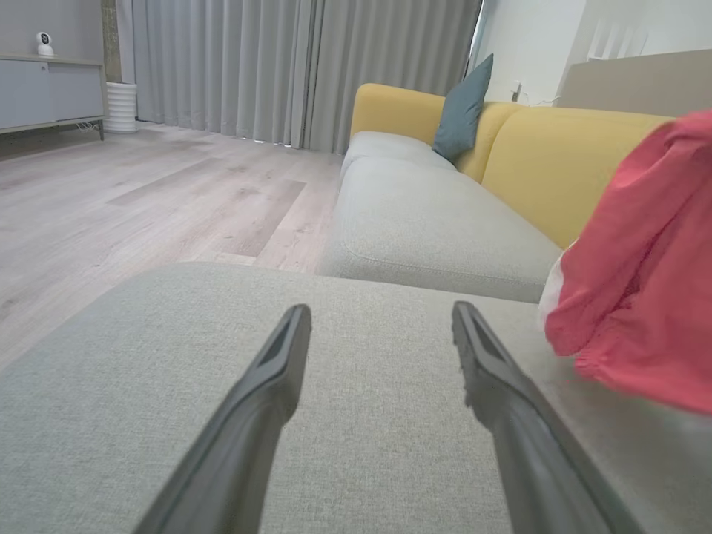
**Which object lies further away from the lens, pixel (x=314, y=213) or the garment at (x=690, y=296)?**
pixel (x=314, y=213)

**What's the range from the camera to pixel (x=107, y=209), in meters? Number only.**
1.526

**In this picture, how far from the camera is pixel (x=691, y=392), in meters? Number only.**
0.209

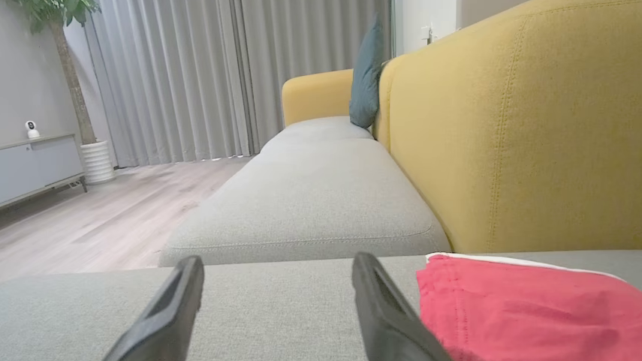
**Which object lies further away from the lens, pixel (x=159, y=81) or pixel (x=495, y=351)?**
pixel (x=159, y=81)

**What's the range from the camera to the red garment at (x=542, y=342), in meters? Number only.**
0.215

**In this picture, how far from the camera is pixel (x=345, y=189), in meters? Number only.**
0.845

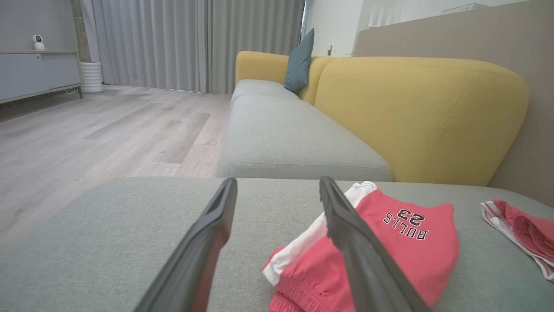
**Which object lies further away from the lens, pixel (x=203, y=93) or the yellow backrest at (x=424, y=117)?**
pixel (x=203, y=93)

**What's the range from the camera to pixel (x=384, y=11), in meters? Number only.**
1.549

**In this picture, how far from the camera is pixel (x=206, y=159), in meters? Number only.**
1.299

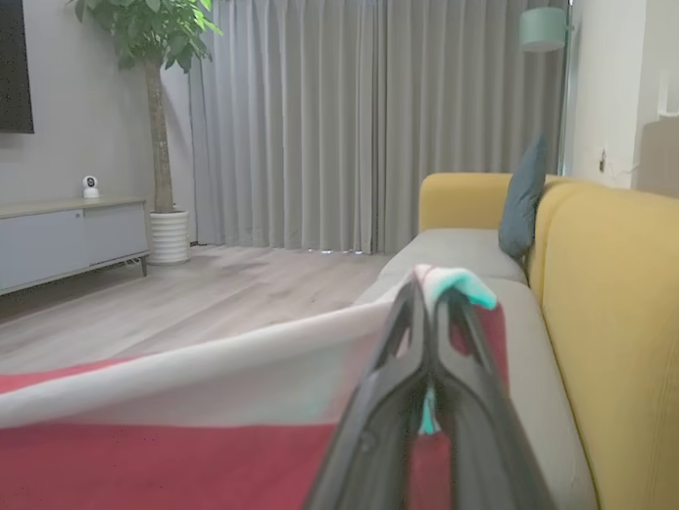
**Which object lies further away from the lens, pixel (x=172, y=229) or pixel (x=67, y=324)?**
pixel (x=172, y=229)

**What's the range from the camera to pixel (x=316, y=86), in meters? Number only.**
3.855

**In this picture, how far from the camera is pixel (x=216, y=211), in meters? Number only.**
4.319

